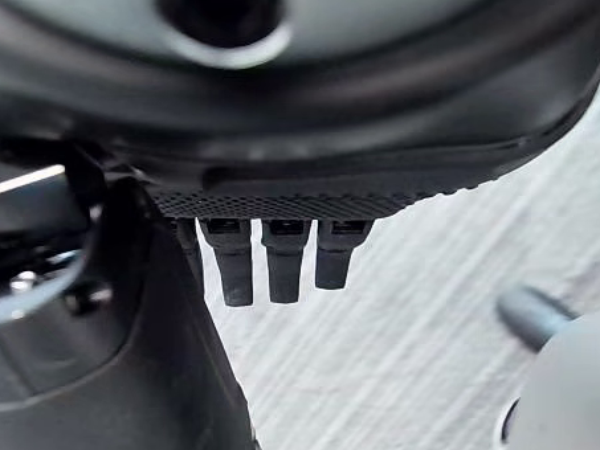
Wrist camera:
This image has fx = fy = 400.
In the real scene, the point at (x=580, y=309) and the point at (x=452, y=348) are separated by 17 cm, point to point.
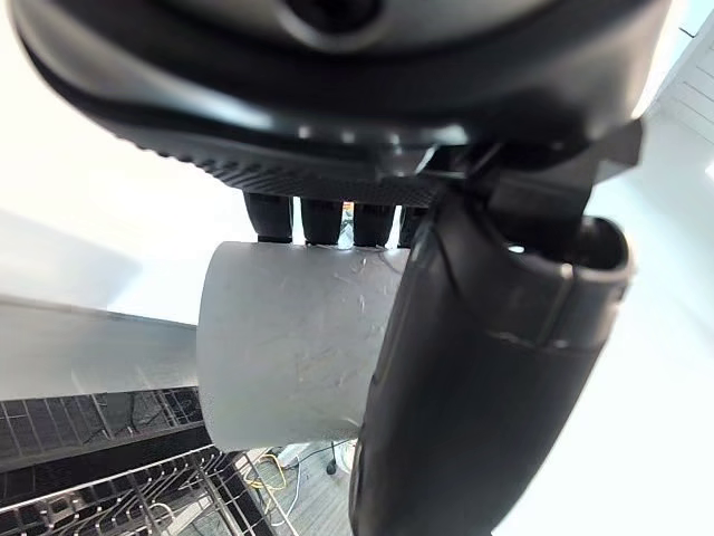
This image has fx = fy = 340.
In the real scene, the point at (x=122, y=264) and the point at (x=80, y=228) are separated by 2 cm, point to point.
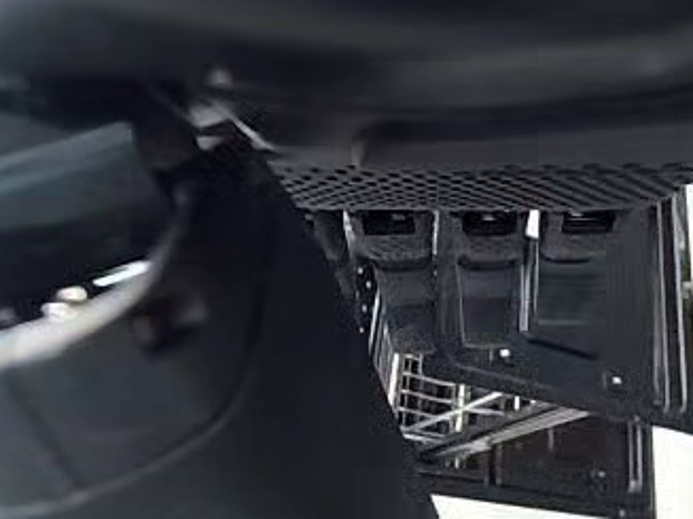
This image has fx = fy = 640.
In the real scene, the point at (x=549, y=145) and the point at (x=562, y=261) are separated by 9 cm, point to point.
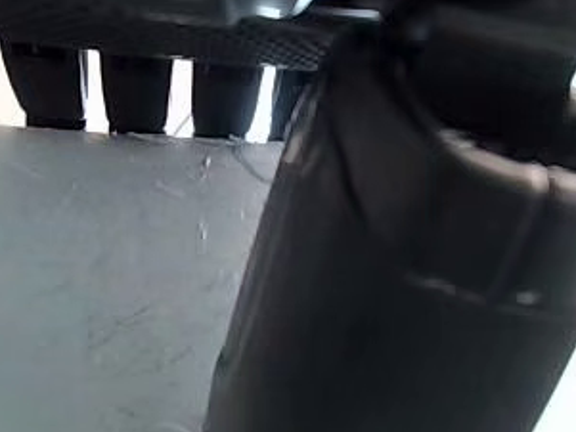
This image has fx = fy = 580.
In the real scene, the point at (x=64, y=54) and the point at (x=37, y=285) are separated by 4 cm, point to point.
